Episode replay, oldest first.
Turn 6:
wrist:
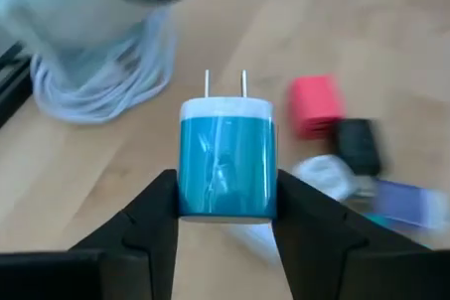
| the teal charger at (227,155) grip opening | 0.028 m |
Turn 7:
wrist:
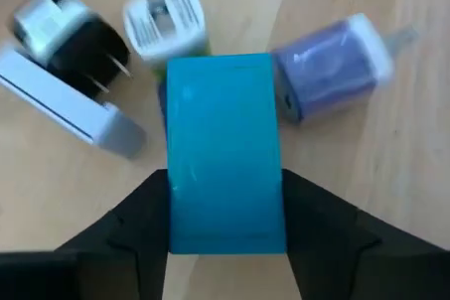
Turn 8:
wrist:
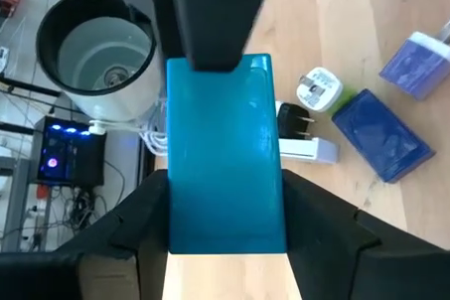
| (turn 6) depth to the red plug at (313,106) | 0.237 m |
